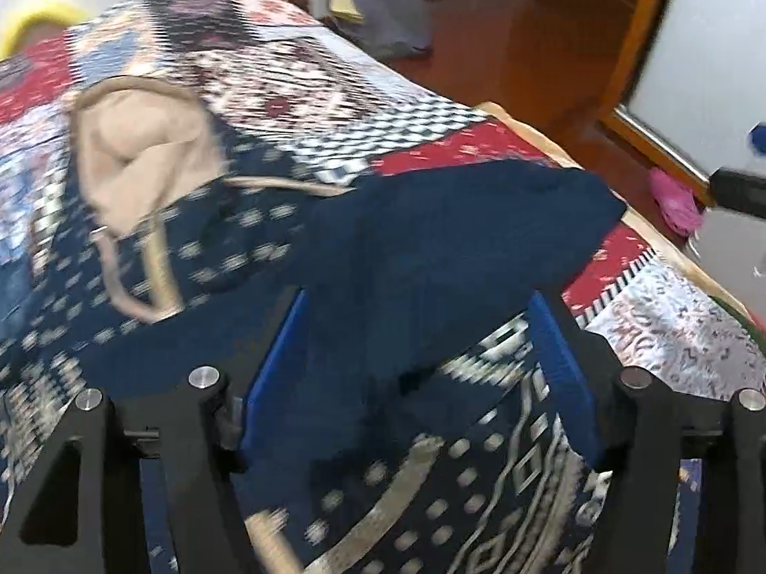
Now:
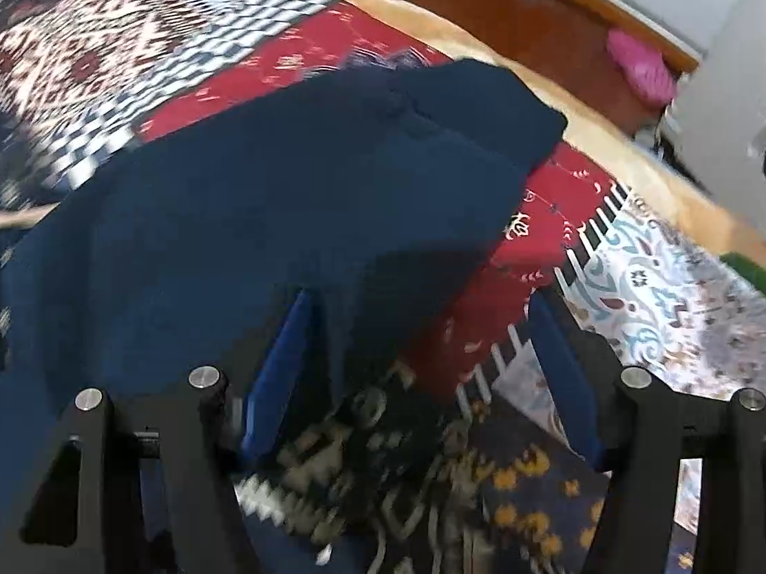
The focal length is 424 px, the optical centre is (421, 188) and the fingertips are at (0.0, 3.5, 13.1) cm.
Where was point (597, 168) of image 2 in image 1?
[639, 237]
